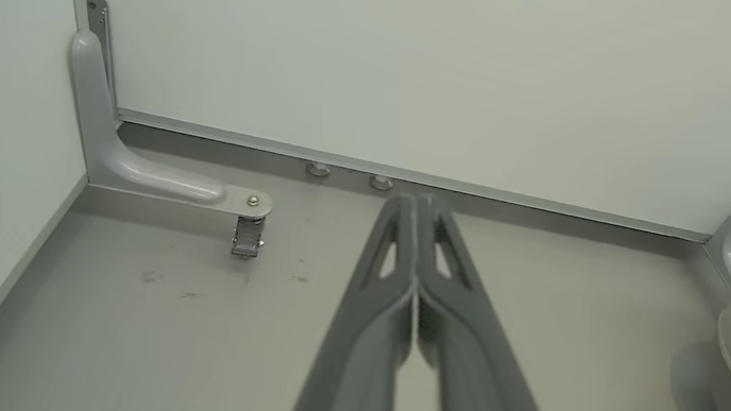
Depth estimate for the spot at <381, 86>, please.
Answer: 67.2 centimeters
How far off is the spot at <668, 320> from whoever took this picture?
Answer: 76.8 centimeters
Compare the depth of the spot at <727, 6> and the spot at <22, 116>; which is closer to the camera?
Answer: The spot at <22, 116>
